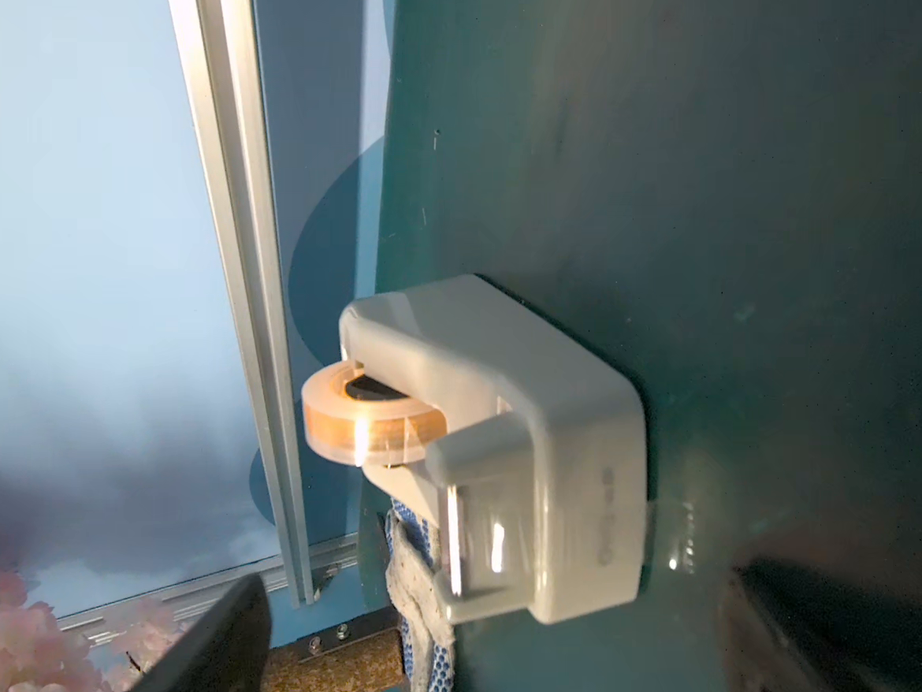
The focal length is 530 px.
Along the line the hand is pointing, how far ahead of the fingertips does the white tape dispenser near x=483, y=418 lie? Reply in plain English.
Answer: For the fingertips to be even with the white tape dispenser near x=483, y=418, the arm must advance 40 millimetres.
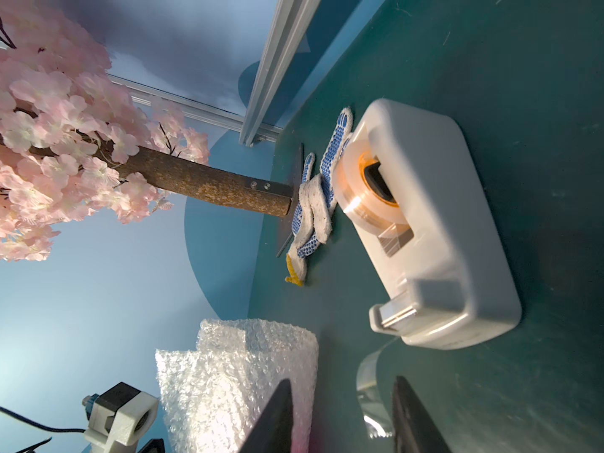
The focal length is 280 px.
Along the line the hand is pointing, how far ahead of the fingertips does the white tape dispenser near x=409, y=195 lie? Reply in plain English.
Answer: For the fingertips to be even with the white tape dispenser near x=409, y=195, the arm must advance 58 millimetres.
